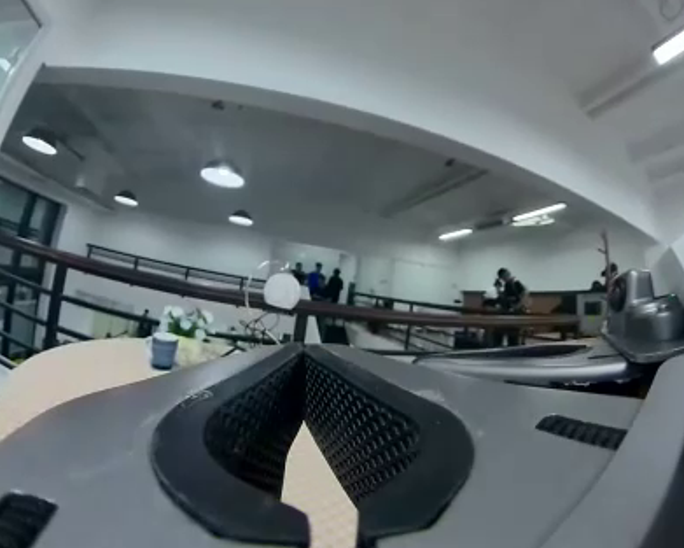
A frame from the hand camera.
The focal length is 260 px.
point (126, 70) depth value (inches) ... 37
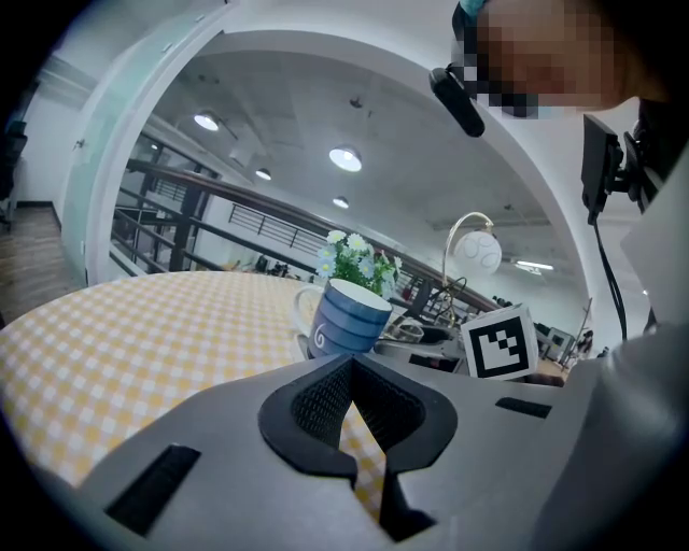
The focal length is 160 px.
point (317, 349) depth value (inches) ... 6
